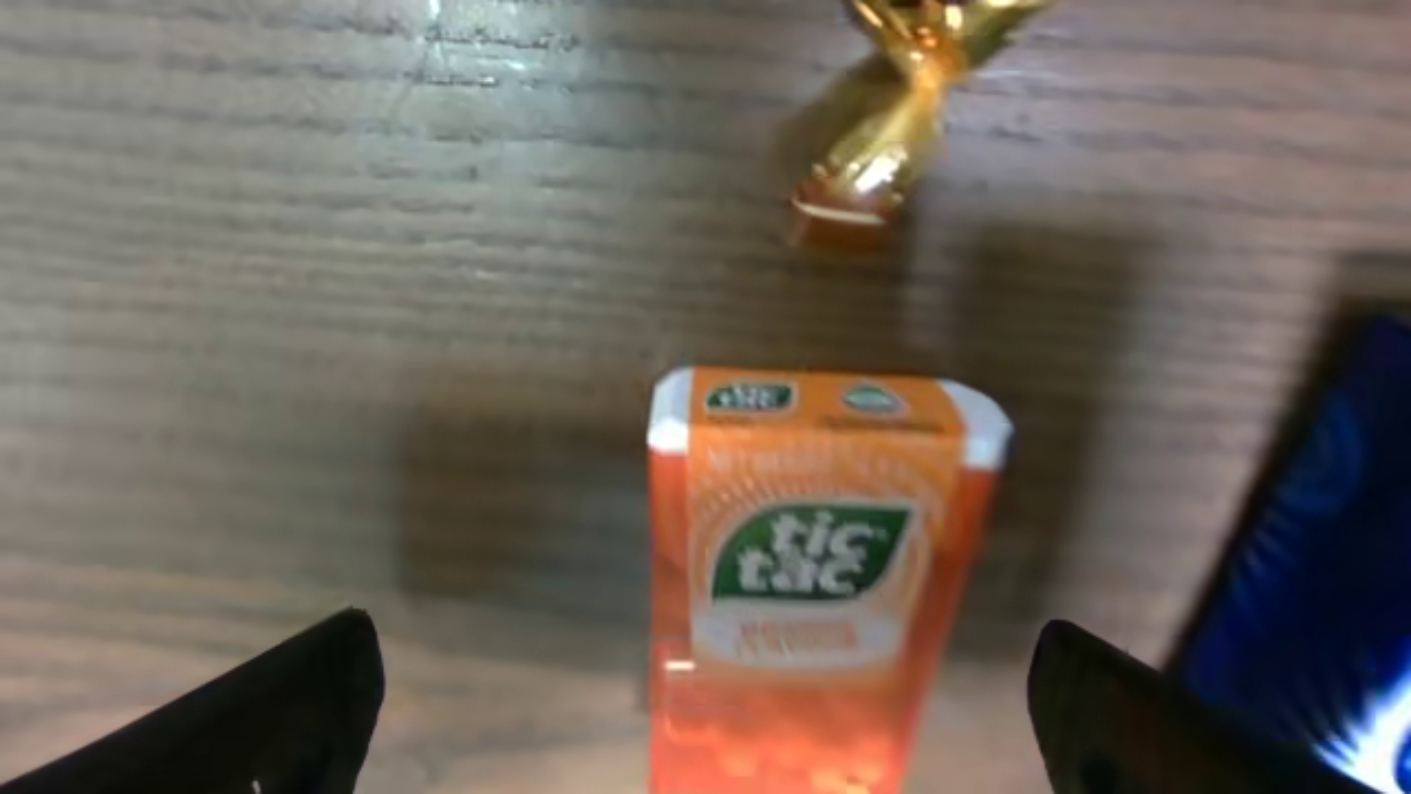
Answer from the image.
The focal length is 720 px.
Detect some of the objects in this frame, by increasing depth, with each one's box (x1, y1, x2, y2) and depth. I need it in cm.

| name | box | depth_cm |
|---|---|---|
| gold wrapped candy | [794, 0, 1047, 247] | 7.8 |
| orange tic tac box | [648, 368, 1012, 794] | 8.1 |
| blue packet | [1171, 318, 1411, 794] | 9.2 |

